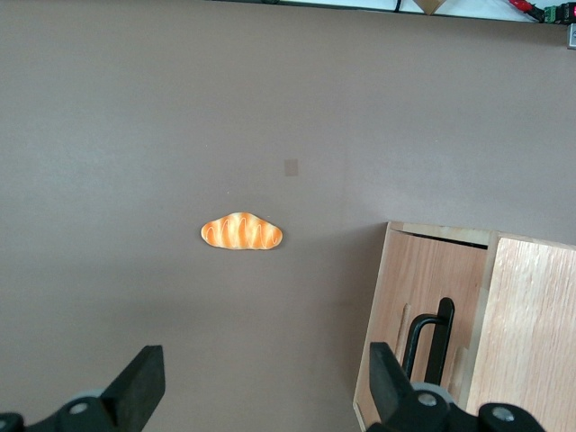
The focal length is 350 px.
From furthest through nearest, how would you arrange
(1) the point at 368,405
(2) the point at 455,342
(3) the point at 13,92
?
(3) the point at 13,92
(1) the point at 368,405
(2) the point at 455,342

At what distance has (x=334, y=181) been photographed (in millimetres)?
613

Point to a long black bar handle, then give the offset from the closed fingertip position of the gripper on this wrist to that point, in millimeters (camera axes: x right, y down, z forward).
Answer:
(439, 346), offset (164, 75, 192)

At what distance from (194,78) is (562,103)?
650 mm

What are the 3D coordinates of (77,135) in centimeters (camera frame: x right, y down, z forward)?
(-36.9, -14.9, 60.2)

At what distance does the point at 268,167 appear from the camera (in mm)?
610

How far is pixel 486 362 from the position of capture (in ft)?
0.958

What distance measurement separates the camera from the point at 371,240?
2.026ft

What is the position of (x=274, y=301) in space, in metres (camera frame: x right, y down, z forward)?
(-0.030, 0.142, 0.616)

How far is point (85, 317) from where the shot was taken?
61.0 centimetres

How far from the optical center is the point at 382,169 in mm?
614

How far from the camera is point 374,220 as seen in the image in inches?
24.28

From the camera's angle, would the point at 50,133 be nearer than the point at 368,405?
No

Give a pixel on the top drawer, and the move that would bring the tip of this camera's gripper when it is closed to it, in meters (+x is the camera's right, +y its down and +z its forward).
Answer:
(423,298), offset (0.173, 0.041, 0.258)

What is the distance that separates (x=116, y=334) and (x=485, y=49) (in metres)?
0.821

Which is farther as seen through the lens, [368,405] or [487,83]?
[487,83]

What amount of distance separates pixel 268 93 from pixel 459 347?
484 mm

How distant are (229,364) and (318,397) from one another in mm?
169

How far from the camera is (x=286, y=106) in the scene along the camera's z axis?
0.607 metres
